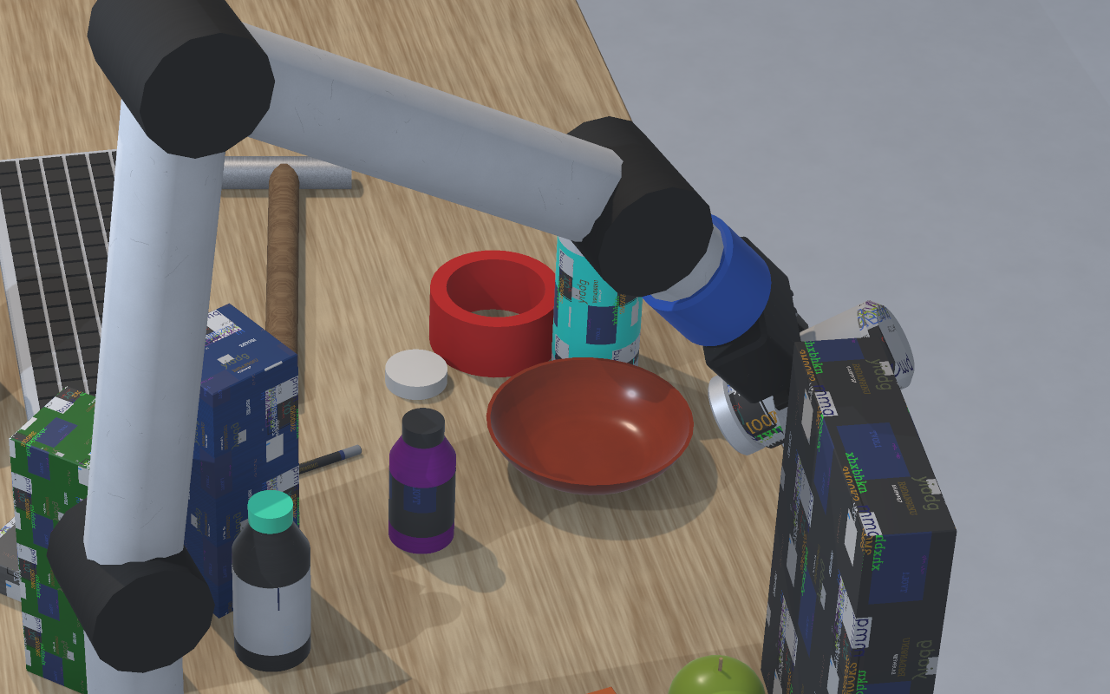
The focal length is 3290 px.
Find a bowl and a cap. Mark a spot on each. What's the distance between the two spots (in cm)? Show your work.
Bowl: pixel (590, 424), depth ≈ 246.5 cm
Cap: pixel (416, 374), depth ≈ 249.2 cm
Offset across the image ≈ 13.6 cm
Depth offset = 249.2 - 246.5 = 2.7 cm
Distance = sqrt(offset across the image^2 + depth offset^2) = sqrt(13.6^2 + 2.7^2) = 13.9 cm
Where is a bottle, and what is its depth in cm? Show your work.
Location: (271, 586)
Edge pixels: (233, 581), (310, 580)
Span in the image = sqrt((310 - 233)^2 + (581 - 580)^2) = 77 px
Actual span ≈ 5.1 cm
Distance = focal length * actual span / span in the image = 3290 * 5.1 / 77 = 217.9 cm
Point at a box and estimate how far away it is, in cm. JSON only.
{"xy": [854, 533], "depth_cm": 196.6}
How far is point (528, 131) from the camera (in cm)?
197.5
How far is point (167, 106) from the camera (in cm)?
180.8
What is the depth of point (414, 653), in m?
2.260
